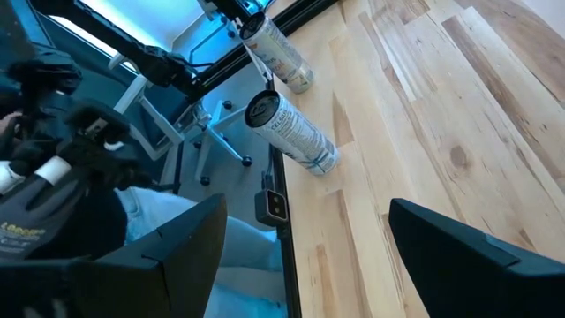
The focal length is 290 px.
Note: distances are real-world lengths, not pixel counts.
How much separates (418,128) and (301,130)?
6.48 inches

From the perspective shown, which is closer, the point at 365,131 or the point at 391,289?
the point at 391,289

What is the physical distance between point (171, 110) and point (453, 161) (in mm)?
1762

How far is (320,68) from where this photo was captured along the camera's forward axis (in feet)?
1.869

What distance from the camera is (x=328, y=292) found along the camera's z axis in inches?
14.72

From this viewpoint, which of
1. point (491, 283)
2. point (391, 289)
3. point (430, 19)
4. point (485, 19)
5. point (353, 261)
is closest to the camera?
point (491, 283)

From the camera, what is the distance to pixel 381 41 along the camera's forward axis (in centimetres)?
50.3

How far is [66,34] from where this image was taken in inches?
89.74

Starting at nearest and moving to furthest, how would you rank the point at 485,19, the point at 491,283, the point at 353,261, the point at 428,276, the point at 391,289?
the point at 491,283 → the point at 428,276 → the point at 391,289 → the point at 353,261 → the point at 485,19

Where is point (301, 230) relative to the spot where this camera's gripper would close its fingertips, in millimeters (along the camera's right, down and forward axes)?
(11, 89, 329)

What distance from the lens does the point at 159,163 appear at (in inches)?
95.15

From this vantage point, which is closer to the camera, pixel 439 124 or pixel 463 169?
pixel 463 169

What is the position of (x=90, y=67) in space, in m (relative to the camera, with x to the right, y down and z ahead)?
(-1.543, -0.725, 2.227)

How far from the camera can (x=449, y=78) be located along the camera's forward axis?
398 mm

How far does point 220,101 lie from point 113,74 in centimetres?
86.0

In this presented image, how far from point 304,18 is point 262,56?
25.3 cm

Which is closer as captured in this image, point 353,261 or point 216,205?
point 216,205

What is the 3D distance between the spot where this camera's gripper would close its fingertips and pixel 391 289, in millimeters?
282

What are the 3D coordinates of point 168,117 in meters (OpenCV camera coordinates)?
(-0.753, -0.273, 1.809)

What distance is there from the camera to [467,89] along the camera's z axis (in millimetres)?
378

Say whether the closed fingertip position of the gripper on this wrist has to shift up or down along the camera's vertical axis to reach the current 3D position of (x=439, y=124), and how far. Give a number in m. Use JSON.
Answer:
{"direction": "up", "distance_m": 0.067}

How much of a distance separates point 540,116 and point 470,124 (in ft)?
0.217

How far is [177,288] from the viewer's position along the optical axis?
6.6 cm

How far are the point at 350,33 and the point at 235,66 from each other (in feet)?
1.168

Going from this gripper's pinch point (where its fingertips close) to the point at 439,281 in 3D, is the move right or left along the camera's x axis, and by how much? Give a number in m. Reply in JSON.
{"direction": "right", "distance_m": 0.032}

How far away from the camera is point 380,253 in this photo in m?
0.357

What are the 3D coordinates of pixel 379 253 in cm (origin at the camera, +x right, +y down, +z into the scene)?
(11.5, 11.6, 35.7)
